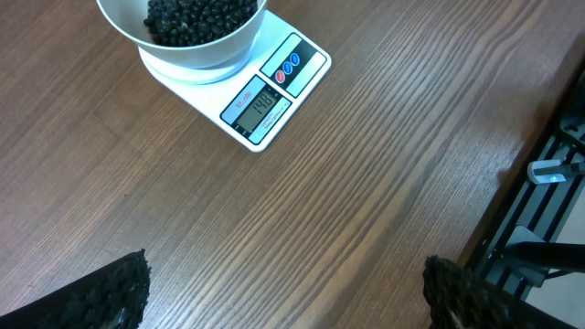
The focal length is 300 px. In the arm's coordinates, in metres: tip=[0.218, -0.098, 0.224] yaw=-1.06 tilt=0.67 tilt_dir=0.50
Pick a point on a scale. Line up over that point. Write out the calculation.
Scale: at (273, 91)
Spot straight below the gripper: (290, 242)
Gap right in the picture ~ -0.022 m
Gap up in the picture ~ 0.168 m
Picture right, in the arm's axes = (cos(yaw), sin(yaw)) = (cos(-1.06), sin(-1.06)) = (0.489, -0.872)
Picture up, in the arm's axes = (-sin(yaw), cos(yaw)) = (0.872, 0.489)
Move = gap right * picture right + gap up * picture up = -0.022 * (0.489, -0.872) + 0.168 * (0.872, 0.489) = (0.136, 0.101) m
Target = tip + move = (0.218, -0.098) + (0.136, 0.101) = (0.354, 0.003) m
Distance to move = sqrt(0.136**2 + 0.101**2) = 0.169 m
Lined up already (within 0.02 m)? 0.169 >= 0.02, so no
